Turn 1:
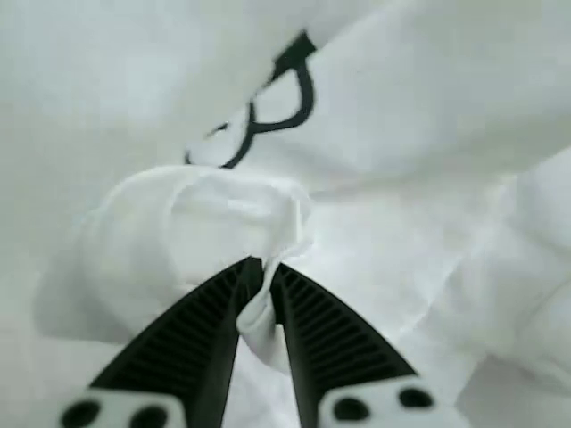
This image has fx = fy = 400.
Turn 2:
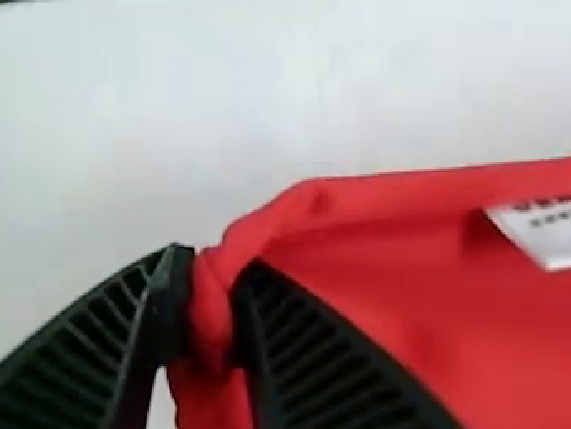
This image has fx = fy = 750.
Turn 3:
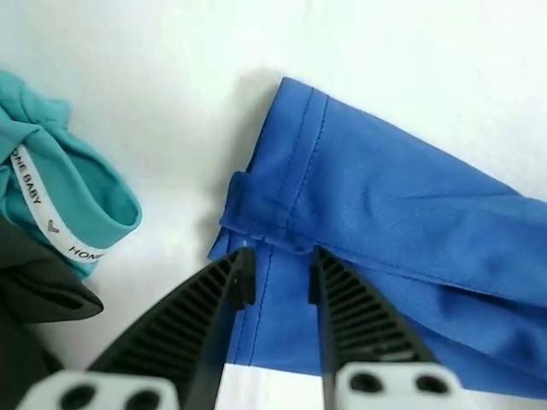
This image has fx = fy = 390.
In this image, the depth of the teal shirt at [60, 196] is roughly 15 cm.
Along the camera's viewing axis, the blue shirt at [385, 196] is 15 cm out.
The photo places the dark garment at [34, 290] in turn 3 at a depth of 15 cm.
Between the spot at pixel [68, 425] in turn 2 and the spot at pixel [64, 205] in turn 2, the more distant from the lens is the spot at pixel [64, 205] in turn 2.
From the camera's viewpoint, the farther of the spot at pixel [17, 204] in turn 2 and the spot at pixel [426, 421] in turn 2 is the spot at pixel [17, 204] in turn 2.
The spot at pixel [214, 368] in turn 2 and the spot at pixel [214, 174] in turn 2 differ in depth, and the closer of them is the spot at pixel [214, 368] in turn 2.
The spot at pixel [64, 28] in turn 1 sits 13 cm from the camera.
